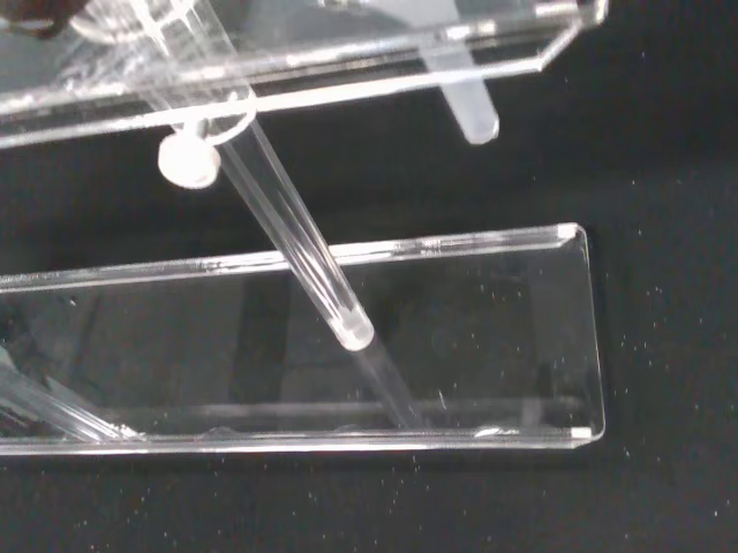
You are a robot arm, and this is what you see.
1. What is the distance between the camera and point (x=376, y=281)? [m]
roughly 0.323 metres
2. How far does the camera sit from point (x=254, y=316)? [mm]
roughly 330 millimetres
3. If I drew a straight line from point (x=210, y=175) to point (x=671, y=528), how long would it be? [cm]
roughly 19.3 centimetres
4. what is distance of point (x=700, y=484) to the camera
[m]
roughly 0.247 metres
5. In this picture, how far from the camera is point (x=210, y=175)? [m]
roughly 0.174 metres
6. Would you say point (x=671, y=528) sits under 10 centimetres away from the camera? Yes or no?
no
